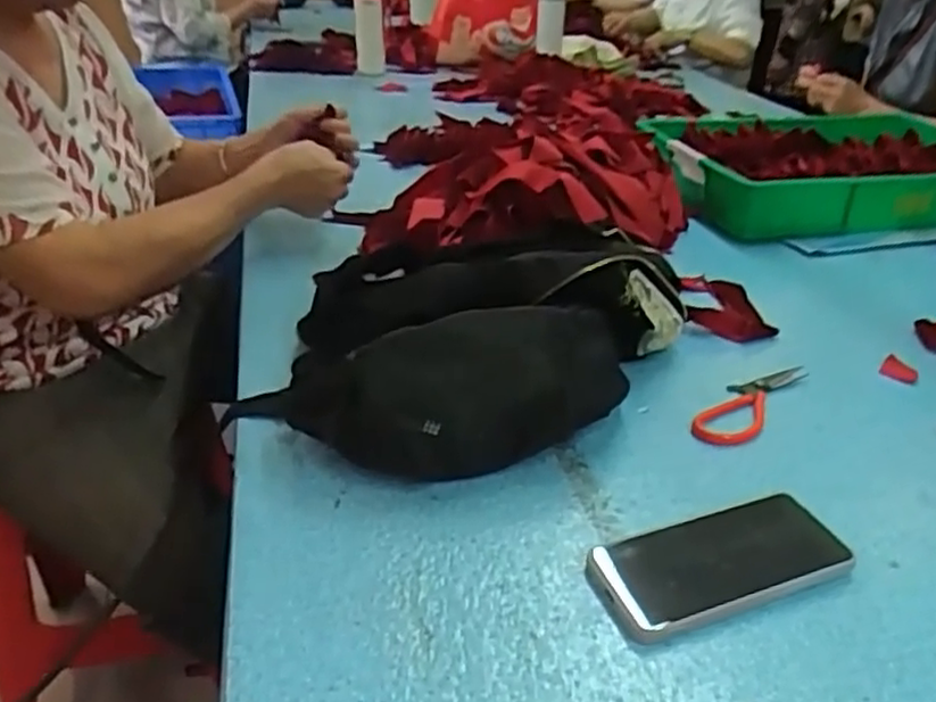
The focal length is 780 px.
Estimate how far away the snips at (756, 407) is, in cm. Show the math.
Opposite edges: (706, 444), (796, 367)
Real span across the view ≈ 10.6 cm
Apparent span = √((796 − 706)² + (444 − 367)²) = 118 px
Distance = focal length × real span / apparent span = 780 × 10.6 / 118 = 70.1 cm
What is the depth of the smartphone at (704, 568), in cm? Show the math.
Opposite edges: (602, 602), (827, 528)
Real span across the view ≈ 15.5 cm
Apparent span = √((827 − 602)² + (602 − 528)²) = 237 px
Distance = focal length × real span / apparent span = 780 × 15.5 / 237 = 51.0 cm
